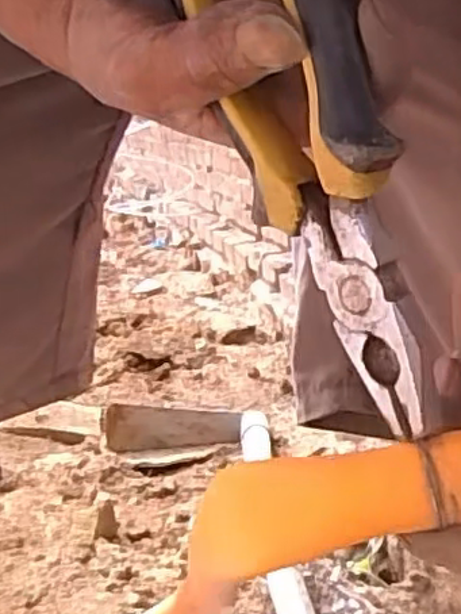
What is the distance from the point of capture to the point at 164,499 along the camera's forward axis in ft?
3.81

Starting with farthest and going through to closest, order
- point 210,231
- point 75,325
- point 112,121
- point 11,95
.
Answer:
1. point 210,231
2. point 75,325
3. point 112,121
4. point 11,95

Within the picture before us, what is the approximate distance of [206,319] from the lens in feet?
6.46

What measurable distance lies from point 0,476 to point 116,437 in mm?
174

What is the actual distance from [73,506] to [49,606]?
0.30m

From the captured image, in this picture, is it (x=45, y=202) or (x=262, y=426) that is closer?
(x=45, y=202)

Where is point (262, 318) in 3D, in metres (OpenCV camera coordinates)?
(0.077, 0.026, 1.885)

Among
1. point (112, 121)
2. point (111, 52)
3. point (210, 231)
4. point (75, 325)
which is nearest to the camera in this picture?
point (111, 52)

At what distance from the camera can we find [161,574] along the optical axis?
884 mm

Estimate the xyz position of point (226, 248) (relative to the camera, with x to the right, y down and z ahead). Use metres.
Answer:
(-0.010, -0.165, 2.232)

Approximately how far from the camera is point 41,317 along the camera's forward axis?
49.4 centimetres

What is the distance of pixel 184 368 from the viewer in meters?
1.69

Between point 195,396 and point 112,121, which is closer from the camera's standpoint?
point 112,121

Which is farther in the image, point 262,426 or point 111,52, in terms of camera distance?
point 262,426

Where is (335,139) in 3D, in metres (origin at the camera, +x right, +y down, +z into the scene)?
(0.031, -0.050, 0.235)

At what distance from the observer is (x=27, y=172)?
441mm

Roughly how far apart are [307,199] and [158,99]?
0.06 meters

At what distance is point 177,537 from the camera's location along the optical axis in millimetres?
1025

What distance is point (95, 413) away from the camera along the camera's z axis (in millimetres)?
1412

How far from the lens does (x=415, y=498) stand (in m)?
0.25

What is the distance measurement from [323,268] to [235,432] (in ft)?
3.48

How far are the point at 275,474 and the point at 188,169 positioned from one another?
2464 mm

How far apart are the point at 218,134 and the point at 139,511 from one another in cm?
93.4
